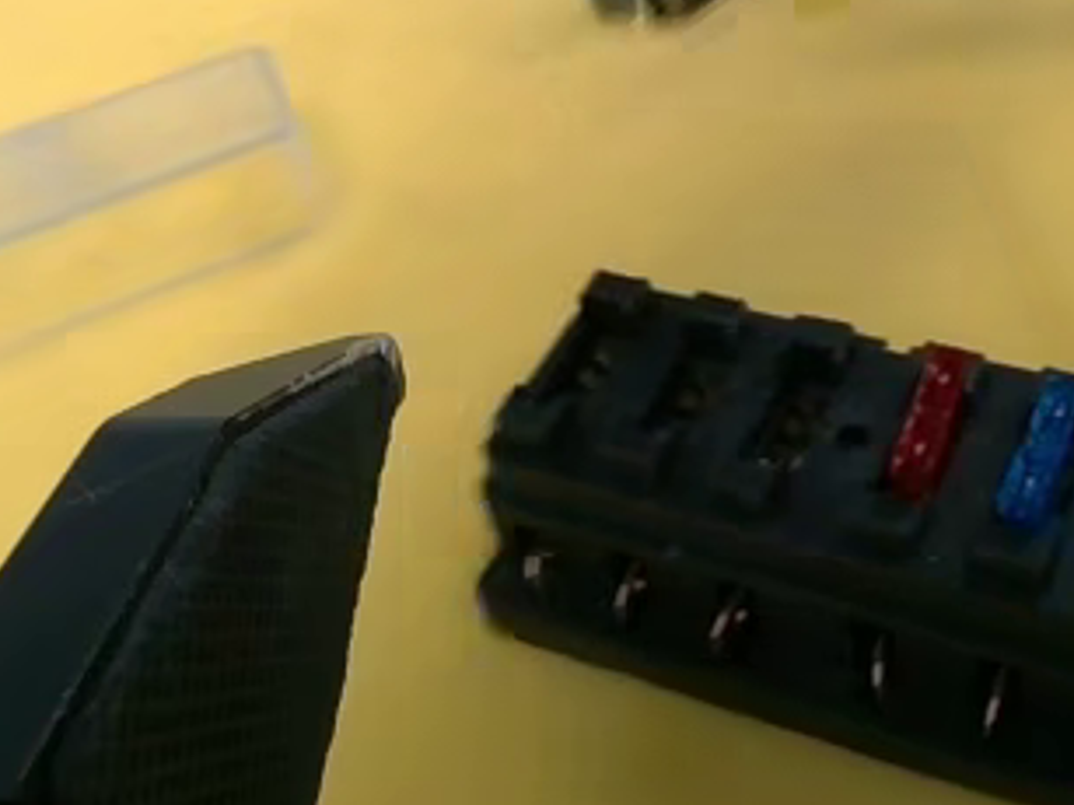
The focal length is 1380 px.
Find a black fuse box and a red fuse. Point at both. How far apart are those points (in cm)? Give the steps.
Black fuse box: pixel (991, 575), depth ~ 14.4 cm
Red fuse: pixel (928, 425), depth ~ 15.6 cm
Difference in the image plane ~ 1.5 cm
Depth difference = 15.6 - 14.4 = 1.2 cm
Distance = sqrt(difference in the image plane**2 + depth difference**2) = sqrt(1.5**2 + 1.2**2) = 1.9 cm
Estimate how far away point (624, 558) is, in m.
0.170
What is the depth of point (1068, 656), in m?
0.143
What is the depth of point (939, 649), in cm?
15.1
